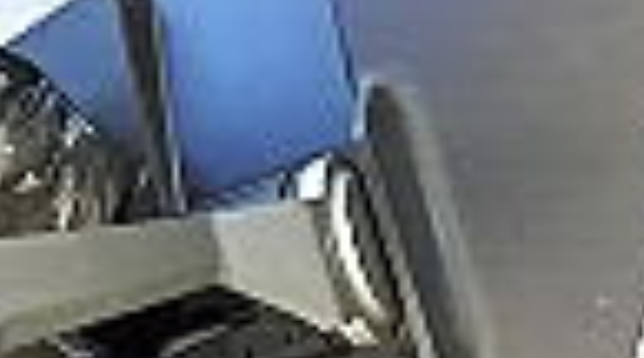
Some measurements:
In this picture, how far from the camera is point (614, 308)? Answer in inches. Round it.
14 inches
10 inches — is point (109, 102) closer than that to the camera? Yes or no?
no
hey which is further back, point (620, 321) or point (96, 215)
point (96, 215)
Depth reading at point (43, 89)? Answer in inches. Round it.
16 inches
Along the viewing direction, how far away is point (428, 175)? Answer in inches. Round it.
16 inches
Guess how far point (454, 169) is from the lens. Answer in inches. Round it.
15 inches
